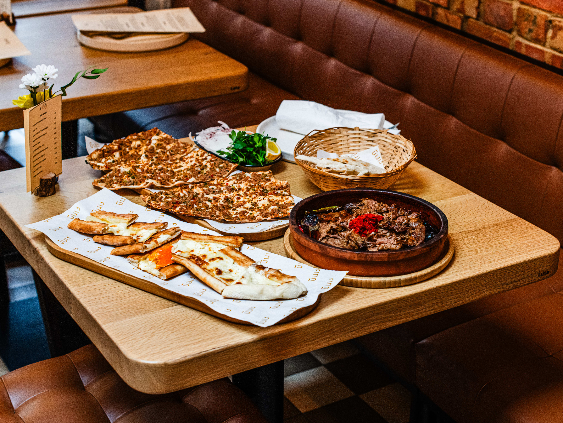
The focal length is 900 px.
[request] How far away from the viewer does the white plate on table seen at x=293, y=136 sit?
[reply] 1.84 m.
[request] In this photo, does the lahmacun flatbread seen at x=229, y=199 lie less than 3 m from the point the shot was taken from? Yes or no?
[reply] Yes.
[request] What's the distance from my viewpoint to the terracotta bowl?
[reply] 1.32 m.
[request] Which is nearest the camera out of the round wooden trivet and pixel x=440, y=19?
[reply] The round wooden trivet.
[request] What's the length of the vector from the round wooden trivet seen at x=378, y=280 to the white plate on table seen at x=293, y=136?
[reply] 0.59 m.
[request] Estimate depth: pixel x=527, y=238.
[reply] 1.46 m.
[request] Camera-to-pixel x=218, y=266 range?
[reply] 1.34 m.
